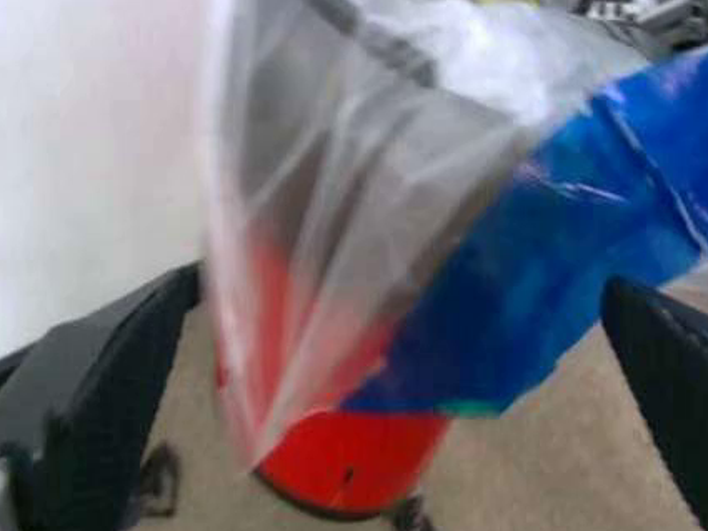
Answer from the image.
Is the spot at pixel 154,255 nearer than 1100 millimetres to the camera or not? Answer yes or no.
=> yes
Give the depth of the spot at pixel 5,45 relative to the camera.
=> ~417 millimetres
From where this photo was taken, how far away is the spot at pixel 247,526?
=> ~546 millimetres
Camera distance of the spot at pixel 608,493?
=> ~604 millimetres
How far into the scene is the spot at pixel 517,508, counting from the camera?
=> ~585 millimetres
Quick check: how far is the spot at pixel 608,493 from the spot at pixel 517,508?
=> ~111 millimetres
